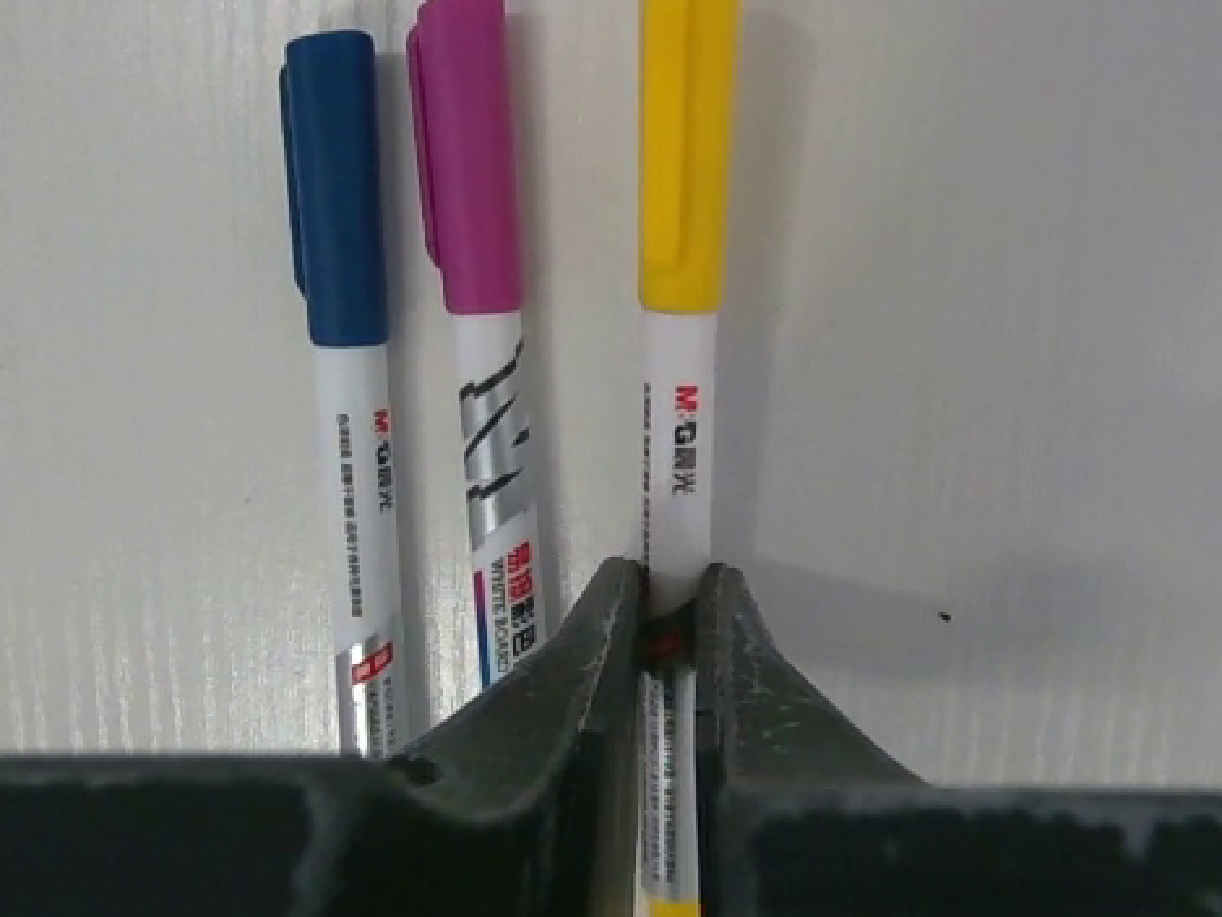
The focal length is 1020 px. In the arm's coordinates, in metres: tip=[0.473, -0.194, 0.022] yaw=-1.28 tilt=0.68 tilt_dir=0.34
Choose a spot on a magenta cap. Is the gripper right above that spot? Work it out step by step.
Magenta cap: pixel (457, 40)
Where the gripper would land: (733, 578)
Offset right in the image ≈ -0.036 m
Offset up in the image ≈ 0.075 m
Image right, in the arm's axes = (cos(yaw), sin(yaw)) = (cos(-1.28), sin(-1.28)) = (0.287, -0.958)
Image up, in the arm's axes = (-sin(yaw), cos(yaw)) = (0.958, 0.287)
Move = offset right * image right + offset up * image up = -0.036 * (0.287, -0.958) + 0.075 * (0.958, 0.287) = (0.062, 0.056) m
Goal = tip + move = (0.473, -0.194) + (0.062, 0.056) = (0.535, -0.138) m
Distance to move = sqrt(0.062^2 + 0.056^2) = 0.084 m
Lined up (within 0.02 m)? 0.084 >= 0.02, so no
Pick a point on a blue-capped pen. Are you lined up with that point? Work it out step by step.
Blue-capped pen: pixel (329, 131)
Where the gripper would land: (733, 578)
Offset right in the image ≈ -0.054 m
Offset up in the image ≈ 0.064 m
Image right, in the arm's axes = (cos(yaw), sin(yaw)) = (cos(-1.28), sin(-1.28)) = (0.287, -0.958)
Image up, in the arm's axes = (-sin(yaw), cos(yaw)) = (0.958, 0.287)
Move = offset right * image right + offset up * image up = -0.054 * (0.287, -0.958) + 0.064 * (0.958, 0.287) = (0.046, 0.070) m
Goal = tip + move = (0.473, -0.194) + (0.046, 0.070) = (0.519, -0.124) m
Distance to move = sqrt(0.046^2 + 0.070^2) = 0.084 m
Lined up (within 0.02 m)? 0.084 >= 0.02, so no
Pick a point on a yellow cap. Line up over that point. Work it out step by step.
Yellow cap: pixel (689, 6)
Where the gripper would land: (733, 578)
Offset right in the image ≈ -0.004 m
Offset up in the image ≈ 0.076 m
Image right, in the arm's axes = (cos(yaw), sin(yaw)) = (cos(-1.28), sin(-1.28)) = (0.287, -0.958)
Image up, in the arm's axes = (-sin(yaw), cos(yaw)) = (0.958, 0.287)
Move = offset right * image right + offset up * image up = -0.004 * (0.287, -0.958) + 0.076 * (0.958, 0.287) = (0.072, 0.026) m
Goal = tip + move = (0.473, -0.194) + (0.072, 0.026) = (0.545, -0.168) m
Distance to move = sqrt(0.072^2 + 0.026^2) = 0.077 m
Lined up before the move (within 0.02 m)? 0.077 >= 0.02, so no
